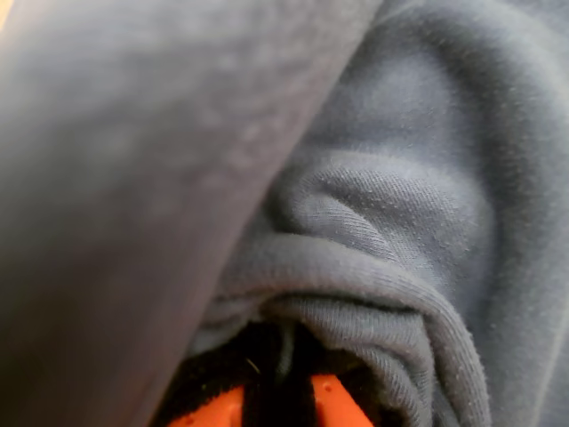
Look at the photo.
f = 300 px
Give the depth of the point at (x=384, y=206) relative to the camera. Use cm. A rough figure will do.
Depth: 9 cm.
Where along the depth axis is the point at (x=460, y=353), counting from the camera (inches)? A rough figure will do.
I'd say 3 in.
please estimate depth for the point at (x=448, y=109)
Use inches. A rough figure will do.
4 in or so.
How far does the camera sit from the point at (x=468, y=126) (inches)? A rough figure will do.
Close to 4 in.
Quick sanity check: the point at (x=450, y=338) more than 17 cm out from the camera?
no
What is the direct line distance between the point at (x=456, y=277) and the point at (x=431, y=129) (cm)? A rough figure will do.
5 cm
